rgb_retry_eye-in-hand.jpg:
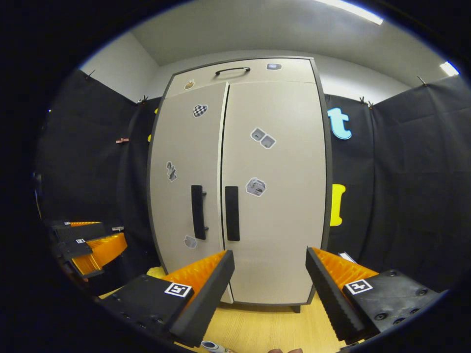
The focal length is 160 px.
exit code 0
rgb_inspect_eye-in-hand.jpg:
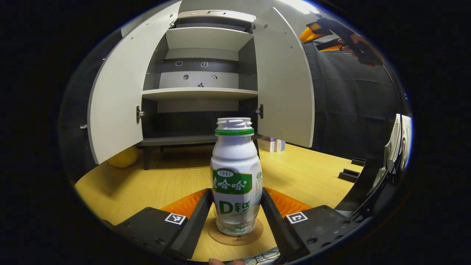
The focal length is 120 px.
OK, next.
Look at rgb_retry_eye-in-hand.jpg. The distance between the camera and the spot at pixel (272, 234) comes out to 32 centimeters.
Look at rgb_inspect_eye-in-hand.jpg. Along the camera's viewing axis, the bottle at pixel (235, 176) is 10 centimeters out.
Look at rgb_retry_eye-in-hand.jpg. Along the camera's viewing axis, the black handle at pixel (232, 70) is 41 centimeters out.
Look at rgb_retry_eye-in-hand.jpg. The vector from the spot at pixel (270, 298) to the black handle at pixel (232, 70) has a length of 80 centimeters.
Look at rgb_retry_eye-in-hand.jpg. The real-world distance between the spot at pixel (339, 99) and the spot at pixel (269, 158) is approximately 114 centimeters.
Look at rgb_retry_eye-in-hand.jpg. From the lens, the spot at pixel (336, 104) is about 91 centimeters away.
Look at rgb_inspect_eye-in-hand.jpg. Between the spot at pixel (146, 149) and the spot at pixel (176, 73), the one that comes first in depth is the spot at pixel (146, 149).
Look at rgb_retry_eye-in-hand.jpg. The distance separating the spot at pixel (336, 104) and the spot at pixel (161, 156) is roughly 121 centimeters.
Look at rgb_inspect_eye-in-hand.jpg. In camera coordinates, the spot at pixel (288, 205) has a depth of 9 centimeters.
